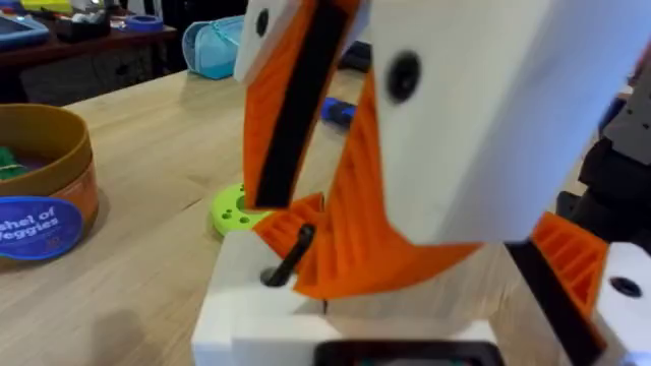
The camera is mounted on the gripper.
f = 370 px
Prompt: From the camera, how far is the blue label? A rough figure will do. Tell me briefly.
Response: The camera is 30 cm from the blue label.

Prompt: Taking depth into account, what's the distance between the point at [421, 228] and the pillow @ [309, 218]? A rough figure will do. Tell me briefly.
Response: I can't see the pillow here.

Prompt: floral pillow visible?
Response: no

